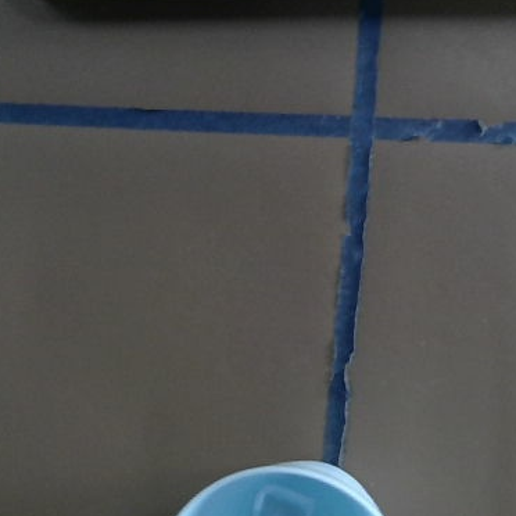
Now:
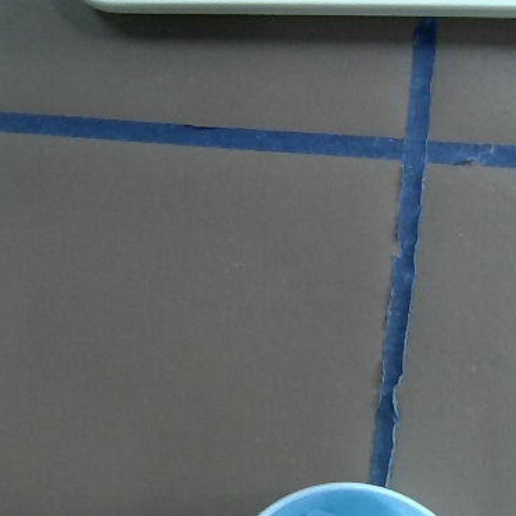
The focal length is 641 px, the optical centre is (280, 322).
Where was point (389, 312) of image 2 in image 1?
[339, 291]
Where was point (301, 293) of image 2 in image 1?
[253, 274]
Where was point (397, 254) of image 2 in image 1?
[346, 232]
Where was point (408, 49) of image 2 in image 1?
[353, 23]
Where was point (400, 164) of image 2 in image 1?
[347, 142]
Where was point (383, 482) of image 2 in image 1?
[336, 456]
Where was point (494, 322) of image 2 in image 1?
[442, 298]
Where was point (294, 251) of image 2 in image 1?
[245, 233]
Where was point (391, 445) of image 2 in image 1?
[344, 421]
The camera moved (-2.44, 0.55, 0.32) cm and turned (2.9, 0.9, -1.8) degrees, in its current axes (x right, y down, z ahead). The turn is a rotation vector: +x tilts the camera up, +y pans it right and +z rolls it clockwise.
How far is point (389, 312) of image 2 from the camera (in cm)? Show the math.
Same point in image 1: (339, 291)
Lens distortion: small
With the camera's turn undone = (339, 291) rotated by (-2.9, -0.9, 1.8) degrees = (329, 325)
Parallax in x = 329 - 389 = -60 px
Pixels from centre = 329 - 280 = 49 px
Depth = (focal length * move right - pixels from centre * move ahead) / parallax = (641 * (-2.44) - 49 * 0.32) / (-60) = (-1564.04 - 15.68) / (-60) = -1579.72 / (-60) = 26.3 cm
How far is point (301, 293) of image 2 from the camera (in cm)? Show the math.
Same point in image 1: (253, 274)
Lens distortion: small
With the camera's turn undone = (253, 274) rotated by (-2.9, -0.9, 1.8) degrees = (244, 306)
Parallax in x = 244 - 301 = -57 px
Pixels from centre = 244 - 280 = -36 px
Depth = (focal length * move right - pixels from centre * move ahead) / parallax = (641 * (-2.44) - (-36) * 0.32) / (-57) = (-1564.04 - (-11.52)) / (-57) = -1552.52 / (-57) = 27.2 cm
